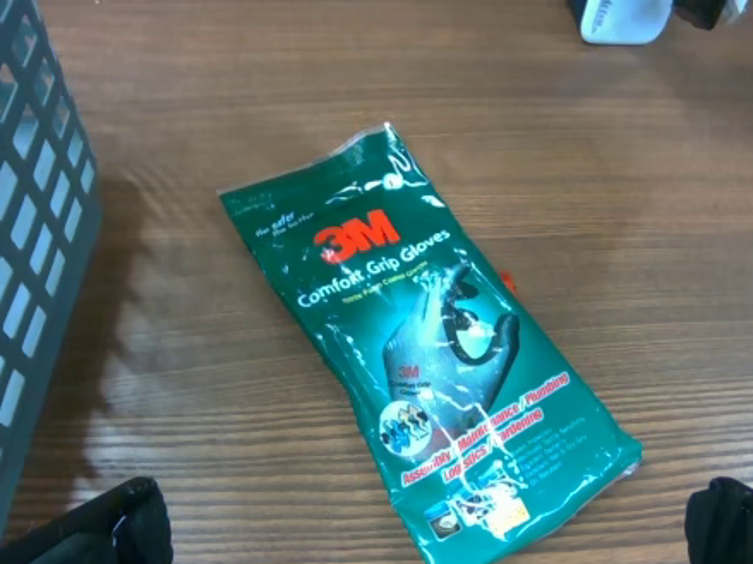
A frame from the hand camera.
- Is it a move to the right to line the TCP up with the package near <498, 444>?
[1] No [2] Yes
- 2
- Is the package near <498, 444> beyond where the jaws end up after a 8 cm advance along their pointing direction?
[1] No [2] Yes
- 2
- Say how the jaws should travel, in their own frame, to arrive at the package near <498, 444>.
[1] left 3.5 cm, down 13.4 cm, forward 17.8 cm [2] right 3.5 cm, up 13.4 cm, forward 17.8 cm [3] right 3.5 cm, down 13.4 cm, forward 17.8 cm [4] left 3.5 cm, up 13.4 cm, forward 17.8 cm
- 3
